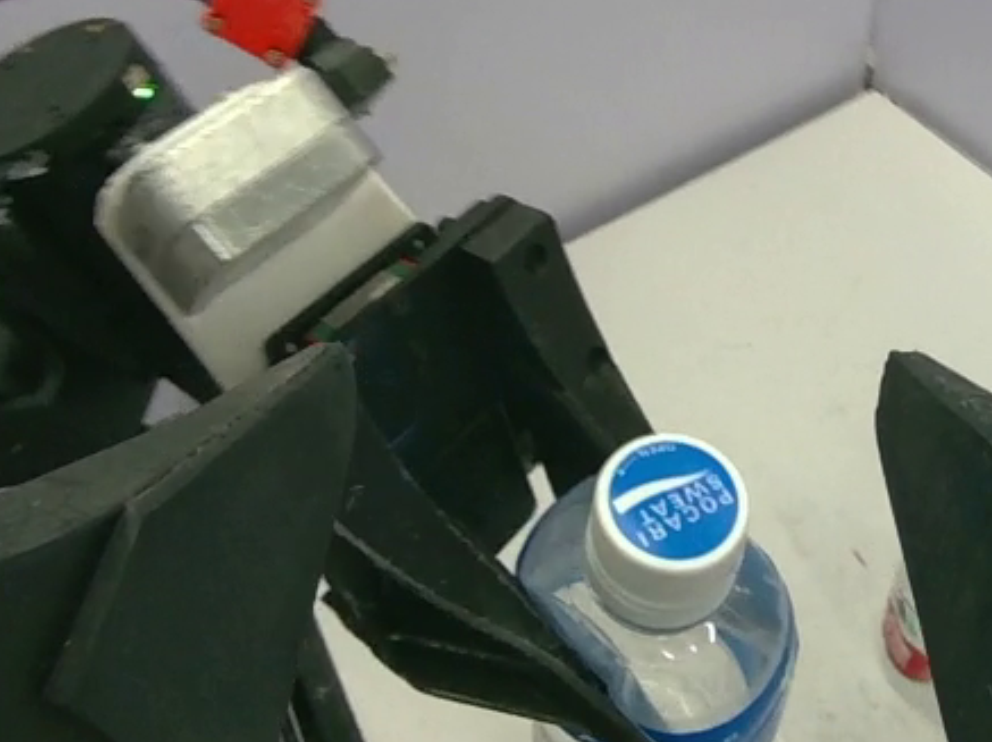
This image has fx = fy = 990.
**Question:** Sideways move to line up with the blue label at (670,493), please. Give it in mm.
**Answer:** 10 millimeters right

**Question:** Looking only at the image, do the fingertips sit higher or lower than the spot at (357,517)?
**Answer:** Higher

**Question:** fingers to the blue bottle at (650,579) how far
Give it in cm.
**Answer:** Around 5.6 centimeters

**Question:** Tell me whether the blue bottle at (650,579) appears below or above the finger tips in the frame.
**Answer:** Below

